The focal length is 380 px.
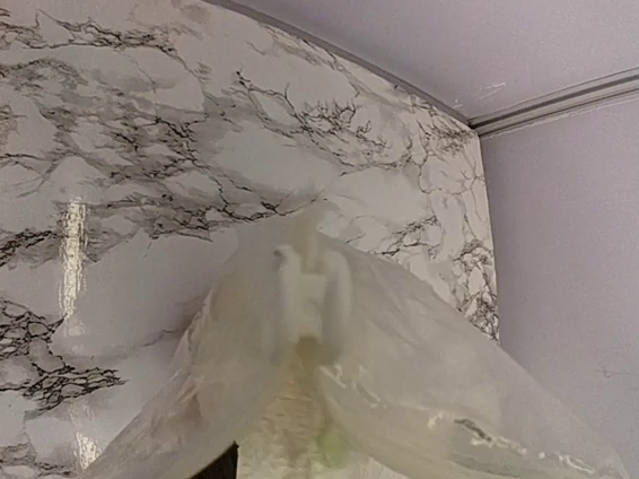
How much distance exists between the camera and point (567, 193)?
524 millimetres

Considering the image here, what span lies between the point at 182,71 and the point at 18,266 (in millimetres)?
192

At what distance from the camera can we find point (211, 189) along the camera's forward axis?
284 millimetres

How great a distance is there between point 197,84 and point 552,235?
557mm

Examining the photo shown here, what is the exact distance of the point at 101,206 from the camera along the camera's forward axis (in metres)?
0.227

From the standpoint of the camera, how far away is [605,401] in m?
0.444

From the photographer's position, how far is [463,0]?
1.116ft

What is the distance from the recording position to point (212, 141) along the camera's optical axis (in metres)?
0.290

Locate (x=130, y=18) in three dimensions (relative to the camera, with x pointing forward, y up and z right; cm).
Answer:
(25.0, 17.9, -15.6)

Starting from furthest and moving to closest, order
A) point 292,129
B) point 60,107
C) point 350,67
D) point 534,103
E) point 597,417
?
1. point 534,103
2. point 597,417
3. point 350,67
4. point 292,129
5. point 60,107

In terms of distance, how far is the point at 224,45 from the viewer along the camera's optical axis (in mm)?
307

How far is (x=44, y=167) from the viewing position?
0.203 m

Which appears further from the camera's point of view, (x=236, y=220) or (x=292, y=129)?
(x=292, y=129)

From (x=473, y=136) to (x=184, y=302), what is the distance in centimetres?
55.3

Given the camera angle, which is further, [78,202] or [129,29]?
[129,29]

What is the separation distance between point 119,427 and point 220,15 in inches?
13.73

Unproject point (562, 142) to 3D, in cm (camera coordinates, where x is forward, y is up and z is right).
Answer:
(53.1, 16.3, 40.3)

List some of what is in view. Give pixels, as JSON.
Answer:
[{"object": "cauliflower", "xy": [304, 293]}]
